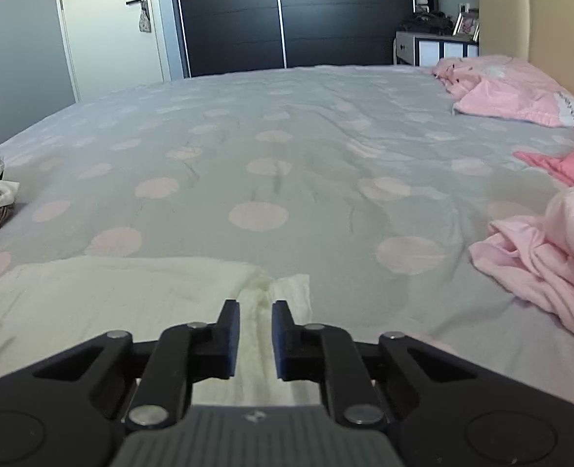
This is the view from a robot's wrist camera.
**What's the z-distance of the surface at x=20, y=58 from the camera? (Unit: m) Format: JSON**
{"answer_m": 1.76}

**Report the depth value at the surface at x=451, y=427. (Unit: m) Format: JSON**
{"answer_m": 0.05}

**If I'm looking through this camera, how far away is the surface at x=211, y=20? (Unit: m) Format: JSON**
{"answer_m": 2.19}

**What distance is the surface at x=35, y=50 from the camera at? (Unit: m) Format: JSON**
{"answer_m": 1.89}

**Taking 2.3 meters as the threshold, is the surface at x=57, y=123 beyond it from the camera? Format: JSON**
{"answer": false}

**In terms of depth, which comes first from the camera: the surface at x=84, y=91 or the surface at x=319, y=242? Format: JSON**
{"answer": "surface at x=319, y=242"}

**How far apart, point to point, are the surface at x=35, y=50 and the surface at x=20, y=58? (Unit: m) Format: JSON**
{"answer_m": 0.17}

